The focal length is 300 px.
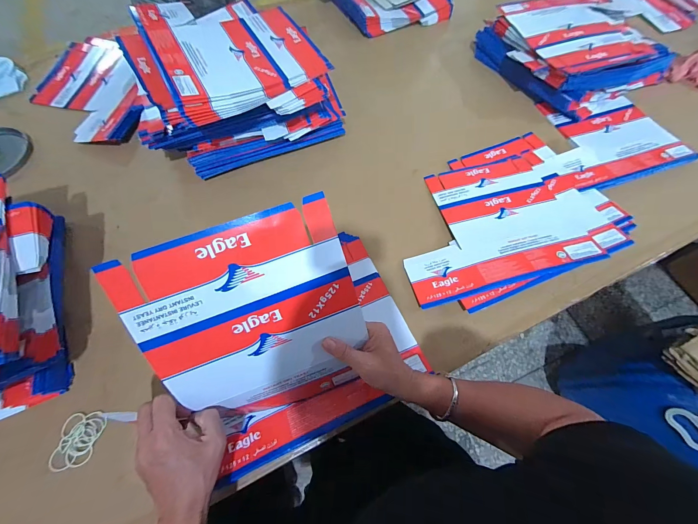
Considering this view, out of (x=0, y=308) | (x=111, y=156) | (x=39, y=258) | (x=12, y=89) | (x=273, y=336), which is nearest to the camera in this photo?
(x=273, y=336)

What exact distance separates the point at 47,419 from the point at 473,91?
45.28 inches

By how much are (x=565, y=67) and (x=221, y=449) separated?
100.8cm

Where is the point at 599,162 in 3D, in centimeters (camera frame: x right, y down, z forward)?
(57.5, -22.7, 67.8)

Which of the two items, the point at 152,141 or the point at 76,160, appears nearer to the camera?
the point at 152,141

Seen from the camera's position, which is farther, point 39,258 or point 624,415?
point 624,415

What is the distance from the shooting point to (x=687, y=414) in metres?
0.724

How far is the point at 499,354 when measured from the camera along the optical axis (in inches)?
48.42

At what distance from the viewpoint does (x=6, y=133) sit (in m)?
0.711

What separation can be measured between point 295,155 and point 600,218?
2.127 feet

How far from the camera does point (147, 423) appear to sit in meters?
0.324

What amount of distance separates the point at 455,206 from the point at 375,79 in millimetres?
474

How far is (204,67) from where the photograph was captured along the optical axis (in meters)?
0.561

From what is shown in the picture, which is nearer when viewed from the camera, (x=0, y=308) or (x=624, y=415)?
(x=0, y=308)

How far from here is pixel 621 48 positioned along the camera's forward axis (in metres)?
0.708

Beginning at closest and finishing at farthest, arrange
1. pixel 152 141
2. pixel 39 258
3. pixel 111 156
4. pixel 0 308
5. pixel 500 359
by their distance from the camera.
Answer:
pixel 0 308, pixel 39 258, pixel 152 141, pixel 111 156, pixel 500 359

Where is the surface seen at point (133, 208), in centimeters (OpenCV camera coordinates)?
(-45.6, -11.4, 62.6)

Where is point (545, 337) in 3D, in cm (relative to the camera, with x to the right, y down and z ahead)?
(84.5, 32.3, 127.0)

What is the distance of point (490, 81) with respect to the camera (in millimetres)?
837

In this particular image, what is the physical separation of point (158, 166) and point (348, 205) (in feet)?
1.469

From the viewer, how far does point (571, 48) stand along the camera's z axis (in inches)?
28.82

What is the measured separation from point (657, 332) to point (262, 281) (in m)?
1.206

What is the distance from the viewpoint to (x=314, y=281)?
33.5cm
